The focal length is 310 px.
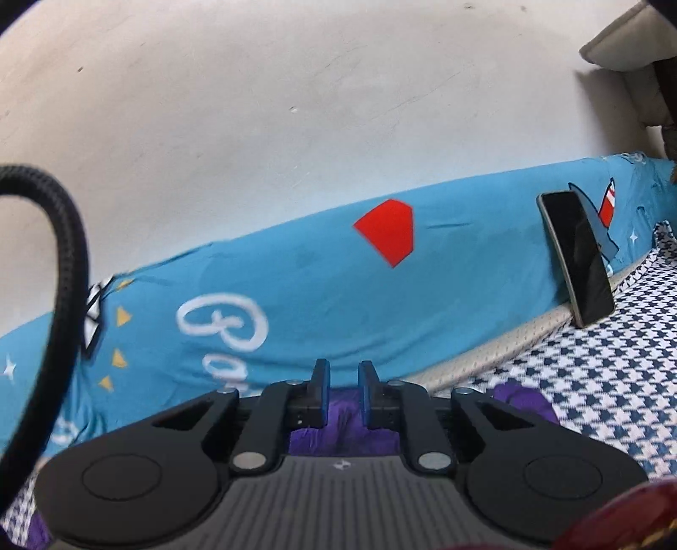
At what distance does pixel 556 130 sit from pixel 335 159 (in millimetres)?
369

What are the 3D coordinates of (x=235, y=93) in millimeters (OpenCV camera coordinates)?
(-124, -233, 299)

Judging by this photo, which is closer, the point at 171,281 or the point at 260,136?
the point at 171,281

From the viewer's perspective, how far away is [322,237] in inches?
11.58

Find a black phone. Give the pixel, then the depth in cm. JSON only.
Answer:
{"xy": [577, 258], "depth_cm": 29.9}

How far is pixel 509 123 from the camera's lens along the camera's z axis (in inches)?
14.17

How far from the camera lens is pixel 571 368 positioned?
0.245m

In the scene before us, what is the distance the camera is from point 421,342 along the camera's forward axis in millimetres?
306

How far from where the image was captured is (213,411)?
0.251ft

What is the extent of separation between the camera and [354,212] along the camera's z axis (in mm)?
304

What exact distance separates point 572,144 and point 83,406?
2.644 ft

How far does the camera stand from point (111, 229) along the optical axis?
1.049ft

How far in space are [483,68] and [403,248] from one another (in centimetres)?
31.0

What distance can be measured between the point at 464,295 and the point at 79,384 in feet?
1.469

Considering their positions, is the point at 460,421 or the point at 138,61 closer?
the point at 460,421

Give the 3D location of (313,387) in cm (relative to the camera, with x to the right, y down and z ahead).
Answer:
(-1.0, 3.2, 10.4)

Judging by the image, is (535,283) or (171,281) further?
(535,283)

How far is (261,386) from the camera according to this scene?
291 millimetres
